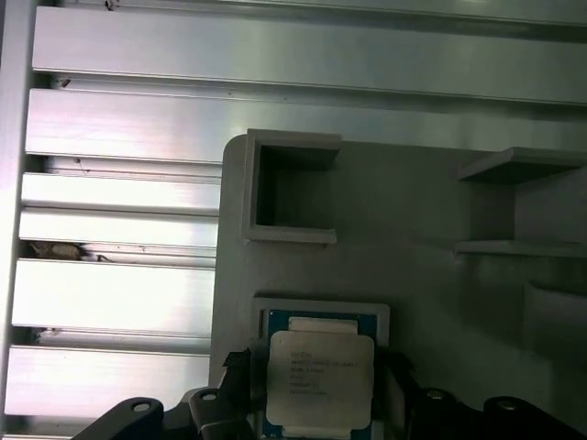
Operator: Distance between the cpu located at (318, 378) and the point at (40, 85) please
[inches] Answer in a sentence.
Robot: The direct distance between the cpu located at (318, 378) and the point at (40, 85) works out to 7.3 inches.
Operator: How big is the depth gap between the point at (453, 129) and the cpu located at (318, 378), in inches? Answer in a sentence.
Robot: With the cpu located at (318, 378) set to zero depth, the point at (453, 129) sits at 1.0 inches.
Operator: i need the depth for the grey tray located at (432, 274)
[inches] Answer in a sentence.
Robot: From the lens, the grey tray located at (432, 274) is about 6.4 inches away.
Operator: Where along the depth axis is the point at (191, 266), counting from the camera, in inches? Answer in a sentence.
Robot: From the look of it, the point at (191, 266) is 6.6 inches from the camera.
Operator: What's the camera depth reading for the point at (27, 331), in inches? Answer in a sentence.
Robot: The estimated depth of the point at (27, 331) from the camera is 6.6 inches.
